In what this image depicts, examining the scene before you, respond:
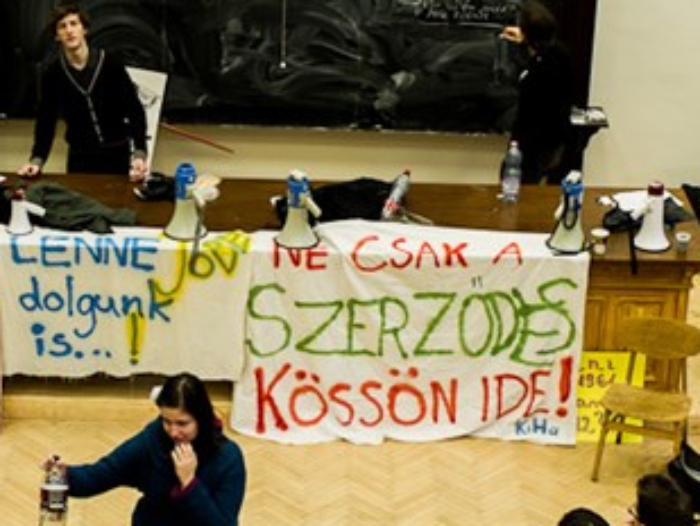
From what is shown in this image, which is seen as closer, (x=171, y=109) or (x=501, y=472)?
(x=501, y=472)

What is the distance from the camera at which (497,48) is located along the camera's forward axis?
29.9 ft

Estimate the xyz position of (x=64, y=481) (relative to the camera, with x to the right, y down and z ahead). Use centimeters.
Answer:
(-85, 65, 482)

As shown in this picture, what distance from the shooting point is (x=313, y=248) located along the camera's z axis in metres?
7.04

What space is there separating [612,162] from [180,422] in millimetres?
5424

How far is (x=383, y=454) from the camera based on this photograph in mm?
7168

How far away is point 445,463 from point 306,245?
1.12 m

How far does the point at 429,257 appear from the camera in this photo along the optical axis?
7.04 m

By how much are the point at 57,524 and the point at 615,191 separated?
3.26m

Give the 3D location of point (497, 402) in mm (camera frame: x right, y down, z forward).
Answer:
(651, 618, 7271)

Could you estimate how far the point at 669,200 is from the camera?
7.44 metres

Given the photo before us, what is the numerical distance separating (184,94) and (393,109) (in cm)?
117

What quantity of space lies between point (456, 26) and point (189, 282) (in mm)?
2770

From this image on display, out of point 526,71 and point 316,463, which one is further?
point 526,71

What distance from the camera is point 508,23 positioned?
906 cm

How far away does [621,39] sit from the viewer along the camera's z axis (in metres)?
9.21

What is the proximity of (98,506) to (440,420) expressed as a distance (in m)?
1.60

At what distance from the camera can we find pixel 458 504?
682 centimetres

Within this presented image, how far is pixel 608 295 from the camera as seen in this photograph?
7.24 m

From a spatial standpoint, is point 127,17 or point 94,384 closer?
point 94,384

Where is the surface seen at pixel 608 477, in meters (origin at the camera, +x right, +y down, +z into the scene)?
(1.11, 0.93, 7.10)
